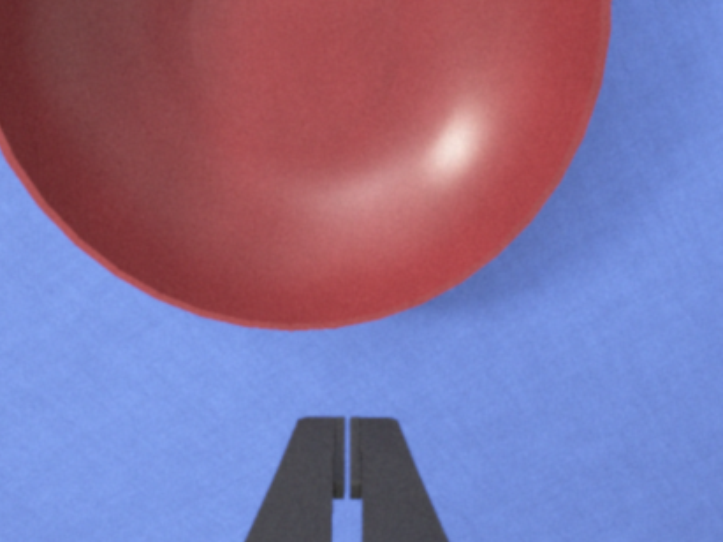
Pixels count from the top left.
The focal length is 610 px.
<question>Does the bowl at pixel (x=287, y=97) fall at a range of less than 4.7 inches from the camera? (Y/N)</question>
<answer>N.</answer>
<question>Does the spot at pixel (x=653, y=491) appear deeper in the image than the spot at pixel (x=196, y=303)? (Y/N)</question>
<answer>Y.</answer>
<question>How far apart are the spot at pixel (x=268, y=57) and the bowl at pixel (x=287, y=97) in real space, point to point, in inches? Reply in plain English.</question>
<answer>I get 0.6 inches.</answer>
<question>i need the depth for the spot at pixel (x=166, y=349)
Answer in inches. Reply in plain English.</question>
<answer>It's roughly 10.8 inches from the lens.</answer>
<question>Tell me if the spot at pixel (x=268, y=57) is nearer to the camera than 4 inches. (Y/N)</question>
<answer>N.</answer>
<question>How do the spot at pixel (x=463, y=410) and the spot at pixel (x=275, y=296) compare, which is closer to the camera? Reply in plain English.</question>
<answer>Going with the spot at pixel (x=275, y=296).</answer>
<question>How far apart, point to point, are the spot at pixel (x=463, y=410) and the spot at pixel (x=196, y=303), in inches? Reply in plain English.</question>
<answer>About 6.1 inches.</answer>
